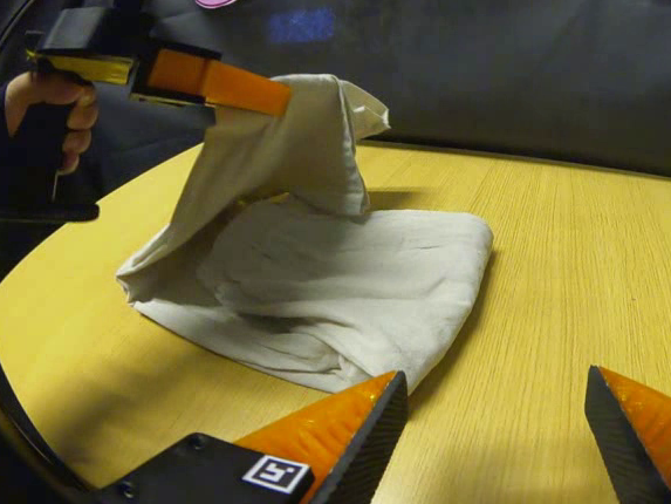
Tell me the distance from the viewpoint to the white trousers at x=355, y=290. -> 302 millimetres.
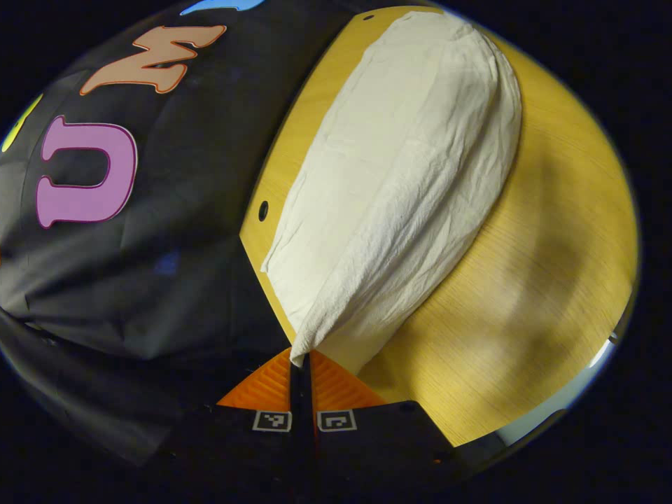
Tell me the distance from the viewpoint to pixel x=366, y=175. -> 256 millimetres.
